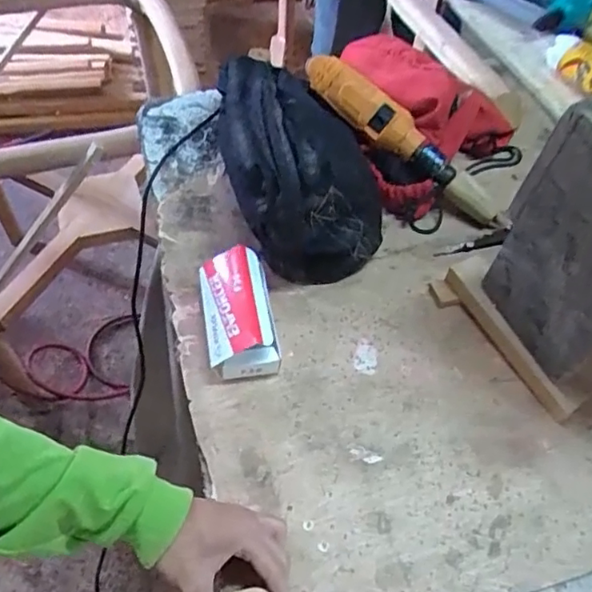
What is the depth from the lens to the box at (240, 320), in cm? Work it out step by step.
Edge pixels: (227, 249), (249, 378)
Real size parallel to the image plane ≈ 14.2 cm
Apparent size = √((249 − 227)² + (378 − 249)²) = 131 px
Focal length ≈ 580 px
Depth = focal length × real size / apparent size = 580 × 14.2 / 131 = 62.9 cm
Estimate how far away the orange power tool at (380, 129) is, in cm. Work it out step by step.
Edge pixels: (309, 59), (453, 180)
Real size parallel to the image plane ≈ 25.0 cm
Apparent size = √((453 − 309)² + (180 − 59)²) = 188 px
Depth = focal length × real size / apparent size = 580 × 25.0 / 188 = 77.1 cm
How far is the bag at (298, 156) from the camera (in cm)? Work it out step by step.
Edge pixels: (239, 55), (349, 276)
Real size parallel to the image plane ≈ 31.7 cm
Apparent size = √((349 − 239)² + (276 − 55)²) = 247 px
Depth = focal length × real size / apparent size = 580 × 31.7 / 247 = 74.4 cm
